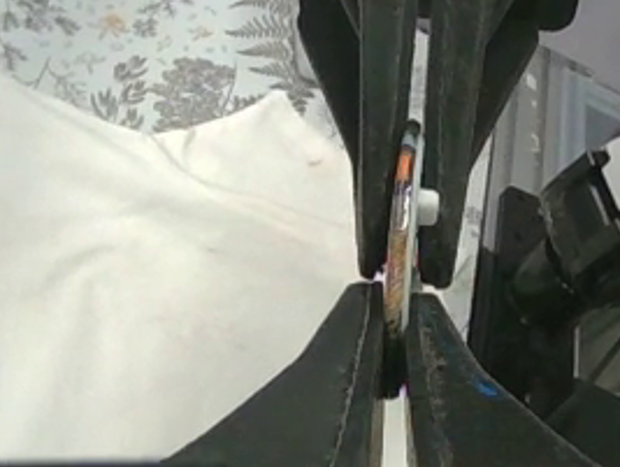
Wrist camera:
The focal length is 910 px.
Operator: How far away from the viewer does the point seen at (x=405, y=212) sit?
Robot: Estimated at 0.137 m.
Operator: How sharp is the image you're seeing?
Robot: Somewhat soft and low-resolution.
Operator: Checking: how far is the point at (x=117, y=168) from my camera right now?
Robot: Somewhere near 0.595 m.
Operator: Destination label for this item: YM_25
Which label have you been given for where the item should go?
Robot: The item should go to the spot labelled YM_25.
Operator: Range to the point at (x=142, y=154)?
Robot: I'd estimate 0.607 m.
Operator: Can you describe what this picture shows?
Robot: Black gripper fingers are holding a thin, multicoloured object edge-on above a white cloth, with a leafy patterned surface behind it.
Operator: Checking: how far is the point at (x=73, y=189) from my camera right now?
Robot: Roughly 0.577 m from the viewpoint.
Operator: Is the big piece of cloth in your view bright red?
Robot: No, it isn't.
